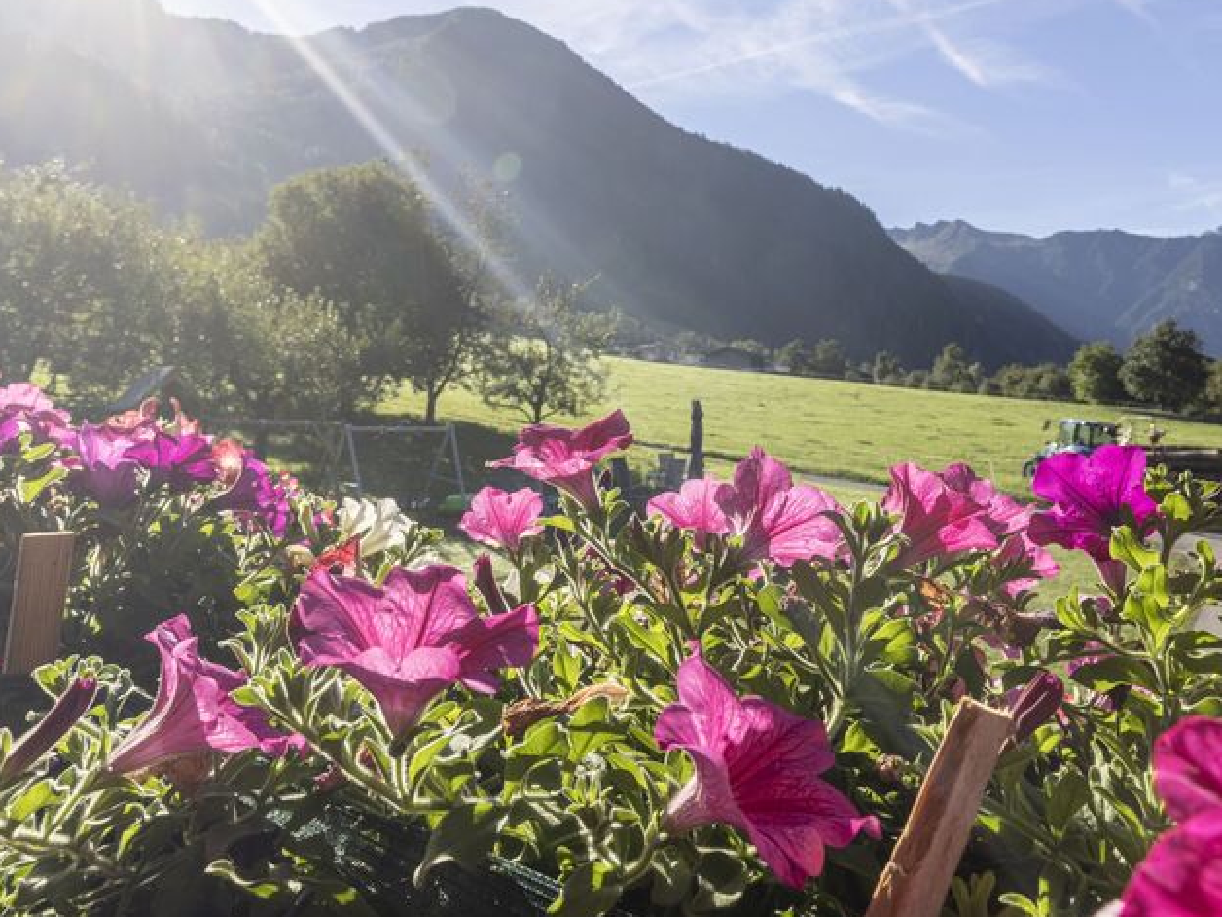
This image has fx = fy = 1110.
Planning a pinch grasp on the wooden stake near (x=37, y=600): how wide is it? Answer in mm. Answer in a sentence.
The wooden stake near (x=37, y=600) measures 28 mm across.

